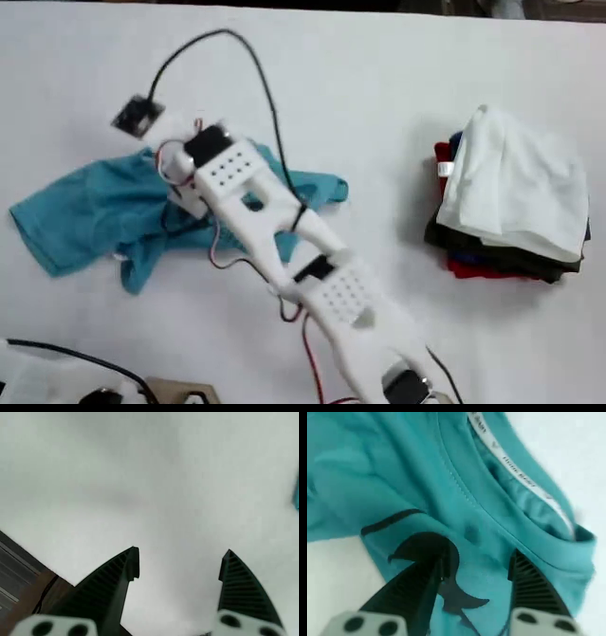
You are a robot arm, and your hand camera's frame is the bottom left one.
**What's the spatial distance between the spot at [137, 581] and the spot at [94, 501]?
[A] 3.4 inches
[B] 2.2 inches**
[A] 3.4 inches

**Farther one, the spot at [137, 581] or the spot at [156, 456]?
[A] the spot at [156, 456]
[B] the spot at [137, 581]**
[B] the spot at [137, 581]

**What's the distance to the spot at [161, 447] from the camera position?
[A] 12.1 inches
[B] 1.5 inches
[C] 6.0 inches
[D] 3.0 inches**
[C] 6.0 inches

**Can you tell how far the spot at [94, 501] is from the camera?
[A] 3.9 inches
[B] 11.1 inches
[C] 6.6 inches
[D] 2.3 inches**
[C] 6.6 inches

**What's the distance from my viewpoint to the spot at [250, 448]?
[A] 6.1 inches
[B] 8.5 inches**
[A] 6.1 inches

